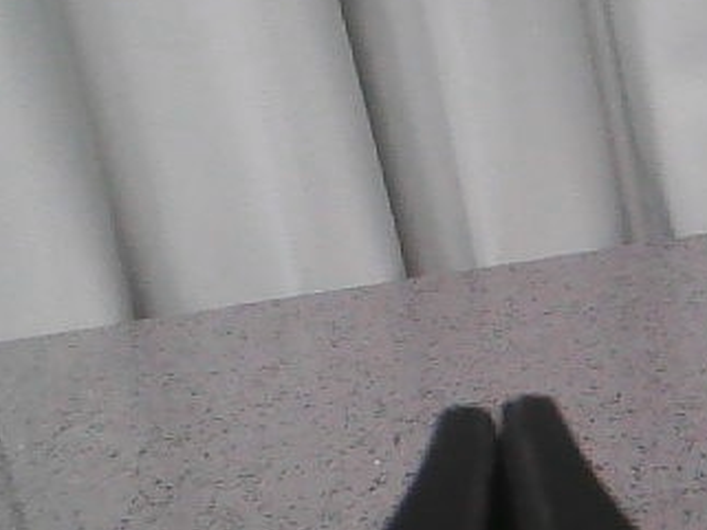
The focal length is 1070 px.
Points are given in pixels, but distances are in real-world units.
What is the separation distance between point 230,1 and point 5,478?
279mm

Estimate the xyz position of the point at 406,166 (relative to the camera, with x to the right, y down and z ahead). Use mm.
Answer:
(33, -62, 676)

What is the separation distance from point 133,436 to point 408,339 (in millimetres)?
145

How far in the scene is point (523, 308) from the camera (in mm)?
597

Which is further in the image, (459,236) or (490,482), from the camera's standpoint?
(459,236)

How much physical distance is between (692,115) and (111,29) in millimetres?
356

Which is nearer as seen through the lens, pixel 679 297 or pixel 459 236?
pixel 679 297

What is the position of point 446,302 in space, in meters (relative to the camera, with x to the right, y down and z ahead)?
(0.053, 0.022, 0.624)

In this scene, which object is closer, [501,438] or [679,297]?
[501,438]

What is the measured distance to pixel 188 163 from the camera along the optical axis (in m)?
0.691

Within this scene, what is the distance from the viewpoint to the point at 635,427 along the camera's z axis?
1.506 feet

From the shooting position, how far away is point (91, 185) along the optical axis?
2.231 ft

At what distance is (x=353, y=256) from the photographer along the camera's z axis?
26.36 inches

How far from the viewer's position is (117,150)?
2.275 feet

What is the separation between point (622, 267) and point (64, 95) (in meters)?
0.344

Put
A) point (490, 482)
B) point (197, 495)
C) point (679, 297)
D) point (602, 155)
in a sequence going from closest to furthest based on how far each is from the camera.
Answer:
point (490, 482) < point (197, 495) < point (679, 297) < point (602, 155)

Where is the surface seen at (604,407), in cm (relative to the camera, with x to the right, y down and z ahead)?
(11.2, 6.4, 47.8)

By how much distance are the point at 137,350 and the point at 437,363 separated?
0.188 meters

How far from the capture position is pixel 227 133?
669mm

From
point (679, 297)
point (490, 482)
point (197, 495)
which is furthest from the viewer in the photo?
point (679, 297)

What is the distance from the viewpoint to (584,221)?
660 millimetres

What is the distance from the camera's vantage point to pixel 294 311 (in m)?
0.658

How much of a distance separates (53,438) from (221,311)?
14.5 centimetres
